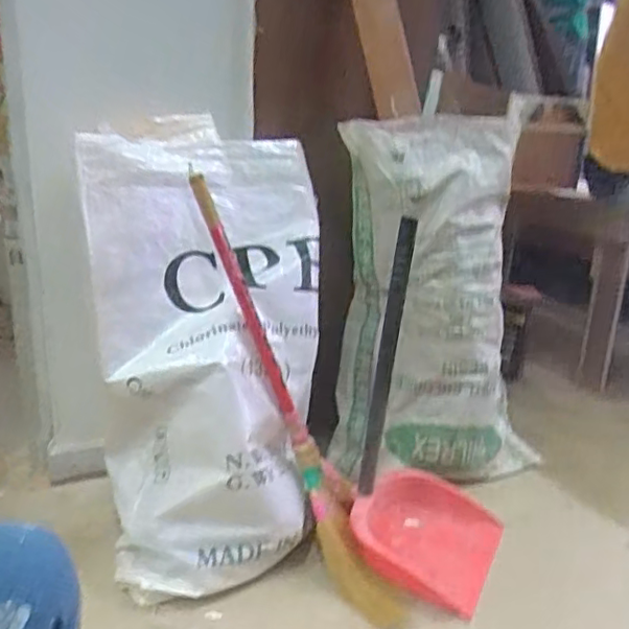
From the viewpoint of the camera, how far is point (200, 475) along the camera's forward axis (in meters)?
1.021

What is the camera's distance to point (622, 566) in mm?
1172

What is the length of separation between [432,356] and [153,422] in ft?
1.843

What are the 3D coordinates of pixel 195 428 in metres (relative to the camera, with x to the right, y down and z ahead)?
(-0.190, 0.184, 1.046)

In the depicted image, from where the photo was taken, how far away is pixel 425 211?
1.337 metres

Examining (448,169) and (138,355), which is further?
(448,169)

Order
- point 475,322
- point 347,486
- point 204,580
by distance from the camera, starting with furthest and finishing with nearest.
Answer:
point 475,322 > point 347,486 > point 204,580

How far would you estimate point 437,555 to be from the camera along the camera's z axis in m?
1.233

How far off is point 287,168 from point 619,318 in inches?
50.13

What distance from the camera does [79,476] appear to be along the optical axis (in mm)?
1338

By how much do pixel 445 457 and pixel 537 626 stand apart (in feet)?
1.291

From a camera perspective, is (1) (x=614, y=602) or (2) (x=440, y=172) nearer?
(1) (x=614, y=602)

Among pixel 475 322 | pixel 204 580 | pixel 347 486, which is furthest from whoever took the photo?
pixel 475 322

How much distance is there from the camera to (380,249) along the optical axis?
1333 millimetres

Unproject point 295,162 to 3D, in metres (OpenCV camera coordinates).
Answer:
(-0.036, -0.285, 1.224)

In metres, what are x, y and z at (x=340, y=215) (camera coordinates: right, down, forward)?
(0.056, -0.214, 1.414)

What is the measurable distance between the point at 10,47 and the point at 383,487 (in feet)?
3.550

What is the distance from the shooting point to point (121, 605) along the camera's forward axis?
1.009 metres

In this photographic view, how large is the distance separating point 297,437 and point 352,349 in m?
0.311

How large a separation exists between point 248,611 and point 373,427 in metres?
0.365

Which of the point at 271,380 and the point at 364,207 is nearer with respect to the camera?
the point at 271,380

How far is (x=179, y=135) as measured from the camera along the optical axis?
118.9 cm

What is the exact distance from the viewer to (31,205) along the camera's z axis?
1118 millimetres
